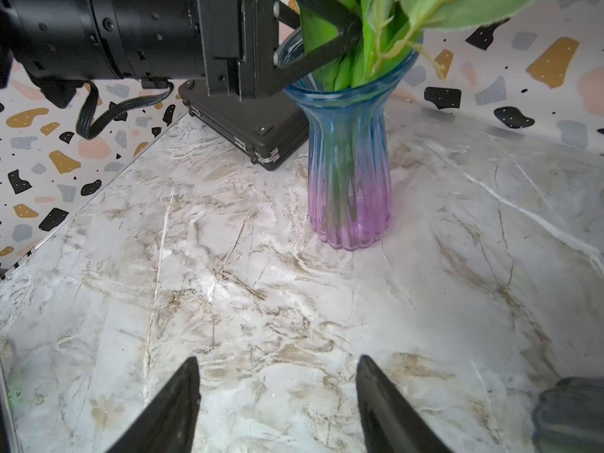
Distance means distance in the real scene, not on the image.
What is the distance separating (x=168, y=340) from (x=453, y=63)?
550mm

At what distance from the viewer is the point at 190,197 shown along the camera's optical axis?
1.449 ft

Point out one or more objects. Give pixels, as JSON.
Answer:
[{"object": "glass vase", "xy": [349, 156]}]

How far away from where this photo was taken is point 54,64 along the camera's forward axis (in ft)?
0.433

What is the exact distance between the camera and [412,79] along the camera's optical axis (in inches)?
17.83

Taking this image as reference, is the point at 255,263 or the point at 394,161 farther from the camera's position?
the point at 394,161

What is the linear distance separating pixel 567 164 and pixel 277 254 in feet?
1.260

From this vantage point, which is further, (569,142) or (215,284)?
(569,142)

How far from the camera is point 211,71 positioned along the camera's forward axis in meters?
0.139

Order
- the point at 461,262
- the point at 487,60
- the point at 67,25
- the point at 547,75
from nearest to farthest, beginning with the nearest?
the point at 67,25
the point at 461,262
the point at 547,75
the point at 487,60

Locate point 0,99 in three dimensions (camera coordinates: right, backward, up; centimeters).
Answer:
(-52.6, -39.1, 20.6)

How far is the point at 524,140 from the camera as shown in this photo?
1.268ft

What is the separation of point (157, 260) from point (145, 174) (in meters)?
0.205

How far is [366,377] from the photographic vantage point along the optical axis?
88 millimetres

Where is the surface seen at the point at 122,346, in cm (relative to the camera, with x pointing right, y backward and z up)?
(-25.1, -33.2, -15.6)

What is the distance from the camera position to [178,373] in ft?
0.263

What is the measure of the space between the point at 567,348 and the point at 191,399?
34.1cm

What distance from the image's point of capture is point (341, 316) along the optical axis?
0.307 meters
